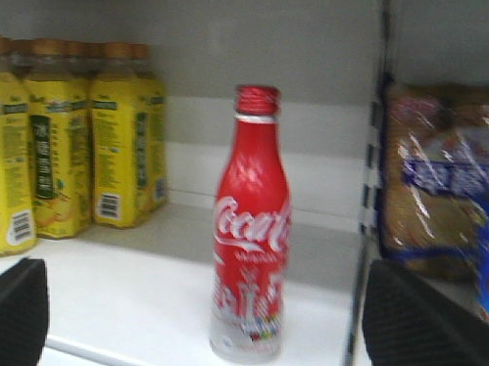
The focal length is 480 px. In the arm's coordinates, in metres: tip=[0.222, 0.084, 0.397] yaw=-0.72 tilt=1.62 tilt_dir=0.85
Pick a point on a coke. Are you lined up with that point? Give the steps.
Coke: at (252, 207)
Spot straight below the gripper: below the image
Error right in the image ≈ 0.028 m
Error up in the image ≈ 0.180 m
Image right, in the arm's axes = (cos(yaw), sin(yaw)) = (cos(-0.72), sin(-0.72)) = (0.752, -0.659)
Image up, in the arm's axes = (-sin(yaw), cos(yaw)) = (0.659, 0.752)
Move = error right × image right + error up × image up = 0.028 × (0.752, -0.659) + 0.180 × (0.659, 0.752) = (0.140, 0.117) m
Target = tip + move = (0.222, 0.084) + (0.140, 0.117) = (0.362, 0.201) m
Length of the move = √(0.140² + 0.117²) = 0.182 m
Lined up (within 0.02 m)? 0.182 ≥ 0.02, so no
